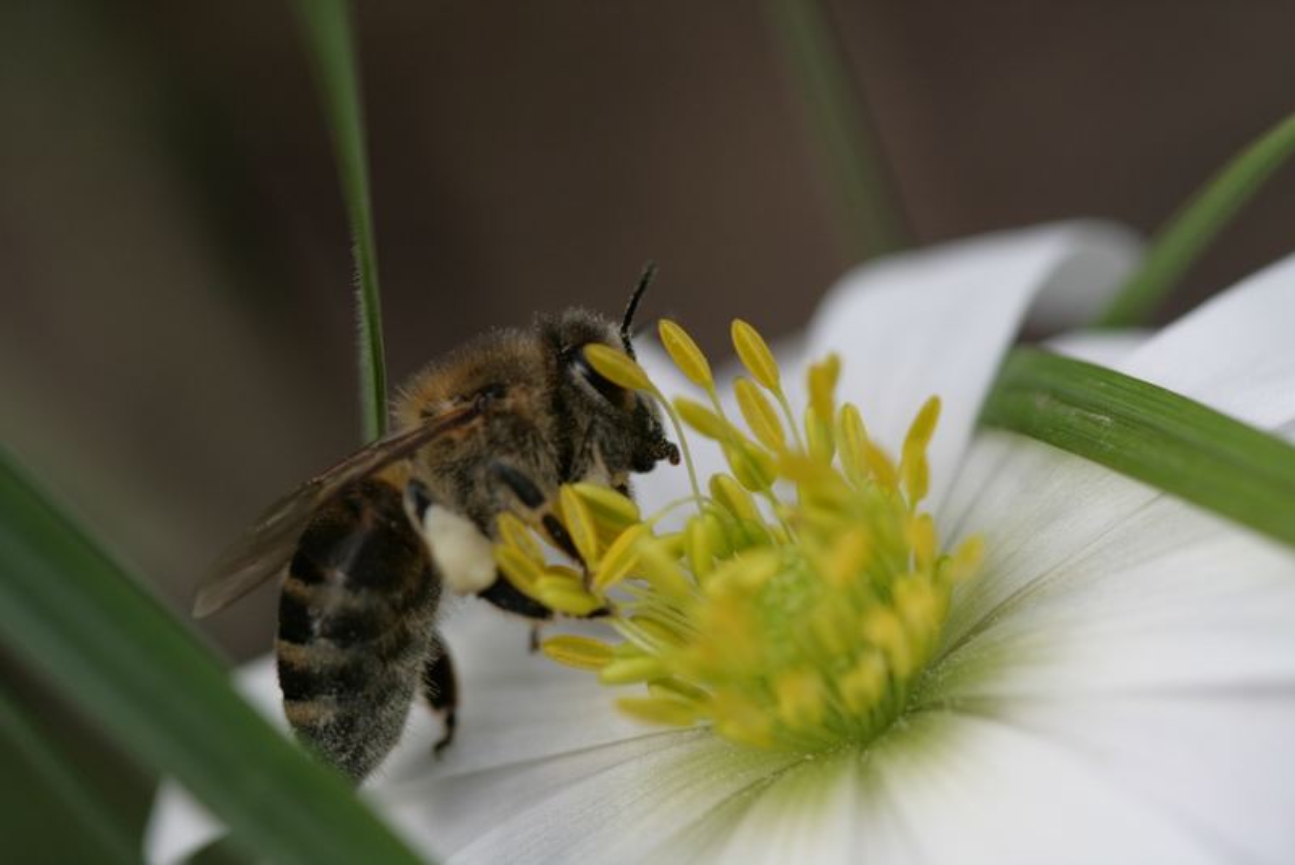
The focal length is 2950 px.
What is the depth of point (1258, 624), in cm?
6.3
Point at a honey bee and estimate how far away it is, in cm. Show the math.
Pixel: (433, 525)
Endpoints: (282, 690), (646, 272)
Apparent size = √((646 − 282)² + (690 − 272)²) = 554 px
True size ≈ 1.4 cm
Distance from the camera = focal length × true size / apparent size = 2950 × 1.4 / 554 = 7.5 cm
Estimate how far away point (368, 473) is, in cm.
7.1
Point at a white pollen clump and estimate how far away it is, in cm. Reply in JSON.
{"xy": [458, 551], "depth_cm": 7.2}
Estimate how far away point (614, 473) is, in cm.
7.5
